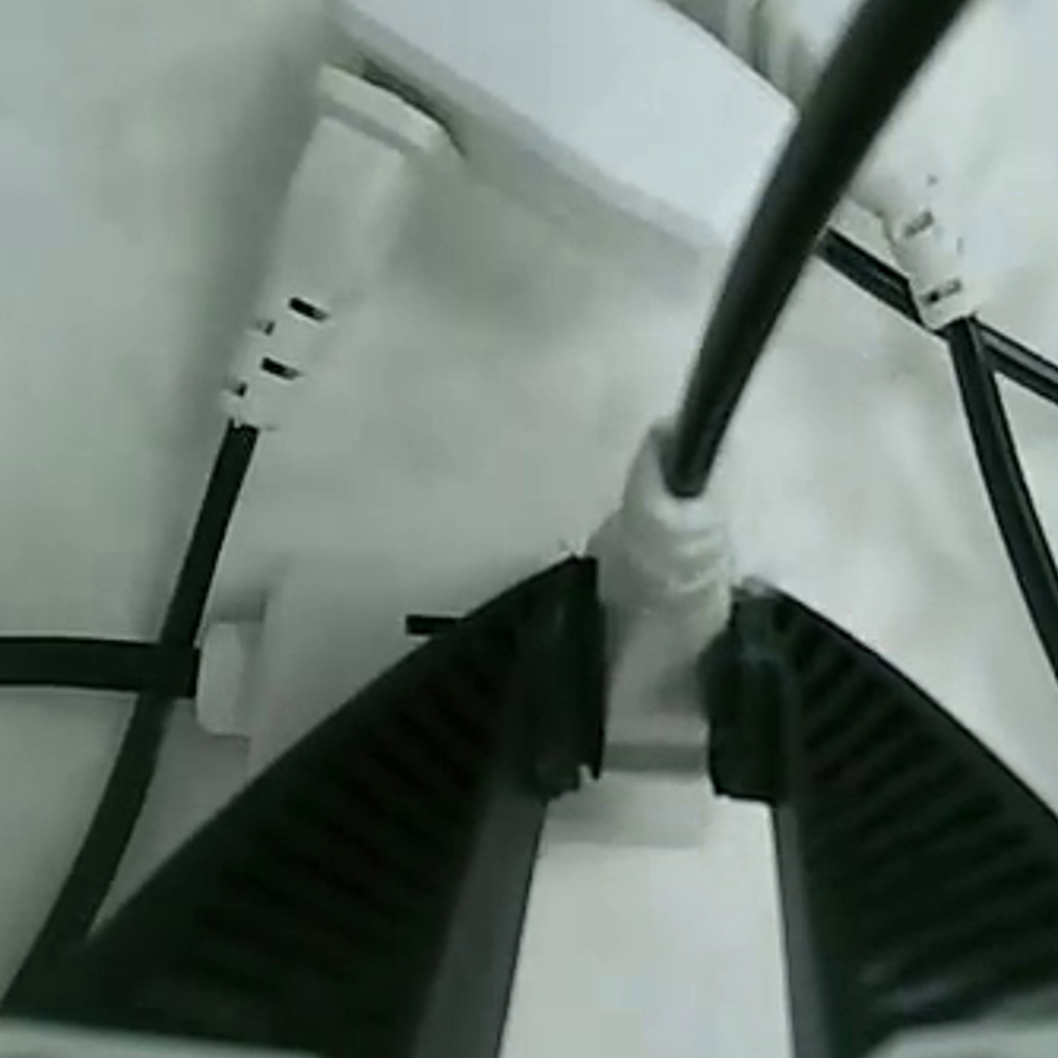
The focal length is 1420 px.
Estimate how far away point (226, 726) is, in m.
0.164
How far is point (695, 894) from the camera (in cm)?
16.7
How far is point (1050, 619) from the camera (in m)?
0.166
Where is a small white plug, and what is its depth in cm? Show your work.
Position in the image: (372, 150)
Edges: (302, 379), (391, 91)
Size in pixels = sqrt((391 - 302)**2 + (379 - 91)**2) = 301 px
Real size ~ 3.5 cm
Distance from the camera = focal length * real size / size in pixels = 1420 * 3.5 / 301 = 16.5 cm
